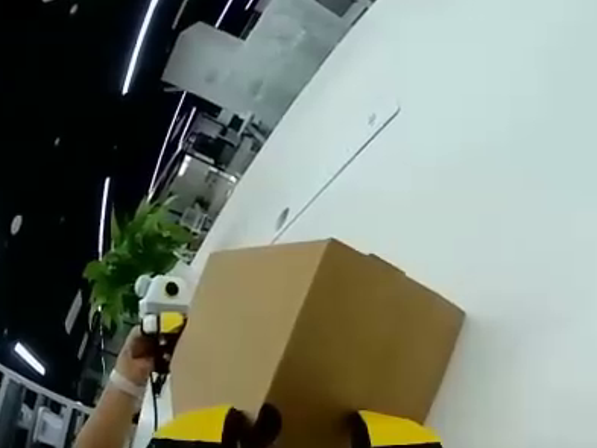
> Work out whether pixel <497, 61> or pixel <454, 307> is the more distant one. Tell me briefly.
Ranking pixel <497, 61> and pixel <454, 307> by depth, the farther comes out as pixel <497, 61>.
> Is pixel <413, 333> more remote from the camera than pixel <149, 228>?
No.
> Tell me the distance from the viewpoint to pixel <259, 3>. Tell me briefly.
The camera sees pixel <259, 3> at a depth of 191.3 in.
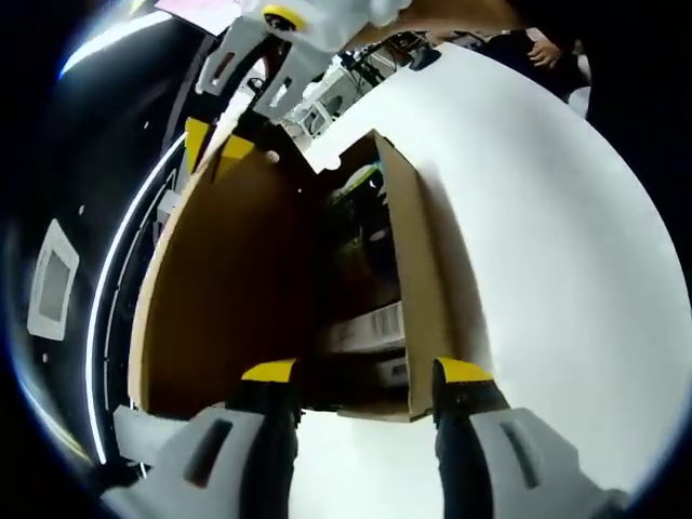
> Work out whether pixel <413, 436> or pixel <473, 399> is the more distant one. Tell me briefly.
Ranking pixel <413, 436> and pixel <473, 399> by depth, the farther comes out as pixel <413, 436>.
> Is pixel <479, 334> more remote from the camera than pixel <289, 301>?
No.
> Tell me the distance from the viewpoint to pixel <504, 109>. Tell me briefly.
The camera sees pixel <504, 109> at a depth of 9.0 in.
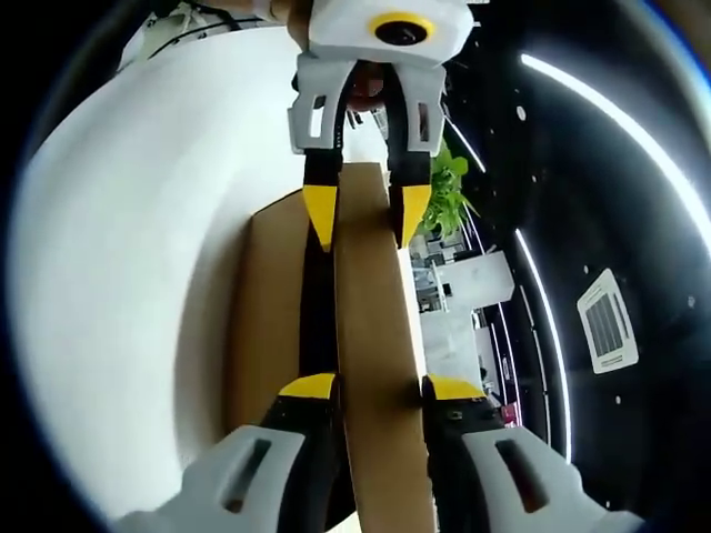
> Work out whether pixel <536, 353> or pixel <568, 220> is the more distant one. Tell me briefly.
Ranking pixel <536, 353> and pixel <568, 220> by depth, the farther comes out as pixel <536, 353>.
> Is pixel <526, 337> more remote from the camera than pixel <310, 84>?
Yes.
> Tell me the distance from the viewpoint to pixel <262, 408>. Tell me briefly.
The camera sees pixel <262, 408> at a depth of 5.1 in.
